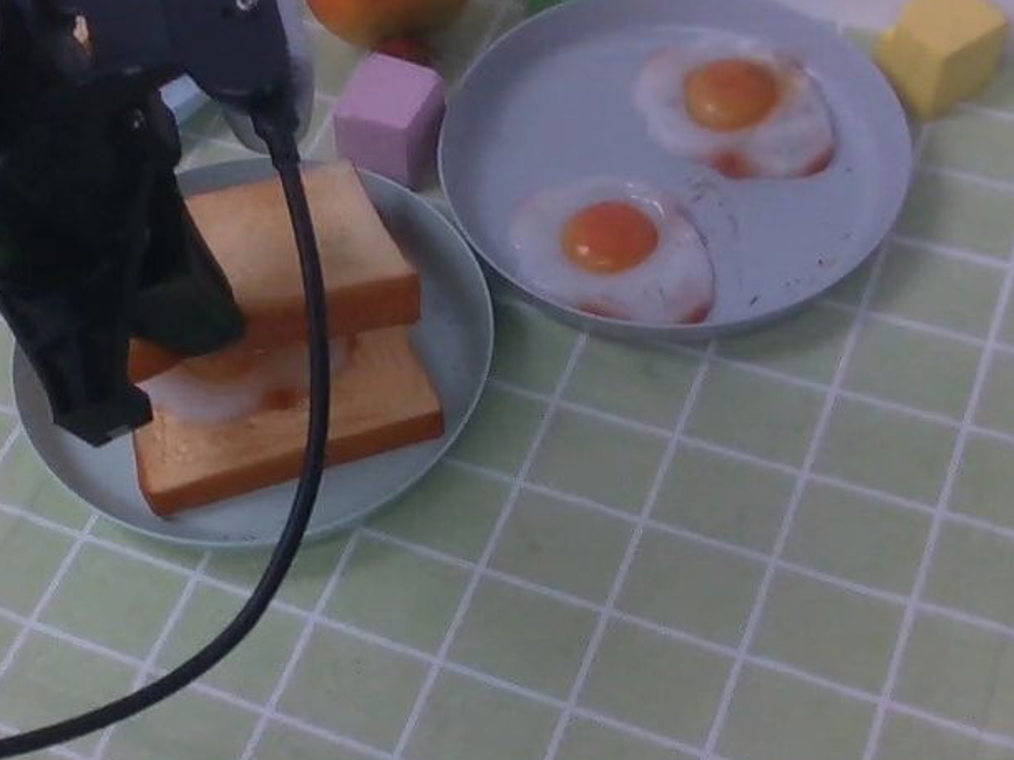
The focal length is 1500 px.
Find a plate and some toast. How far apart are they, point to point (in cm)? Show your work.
Plate: at (541, 125), depth ≈ 64.2 cm
Toast: at (209, 465), depth ≈ 55.4 cm
Gap across the image ≈ 20.0 cm
Depth gap = 64.2 - 55.4 = 8.8 cm
Distance = √(gap across the image² + depth gap²) = √(20.0² + 8.8²) = 21.9 cm
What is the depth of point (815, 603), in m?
0.523
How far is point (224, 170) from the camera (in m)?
0.632
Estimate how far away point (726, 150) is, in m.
0.621
